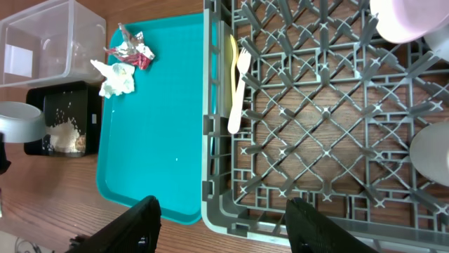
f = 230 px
Horizontally, the large grey plastic dishwasher rack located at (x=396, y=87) is offset from the gripper to the right.
Ignoring sideways offset, the large grey plastic dishwasher rack is ahead of the fingertips along the gripper's pointing direction by 23 cm.
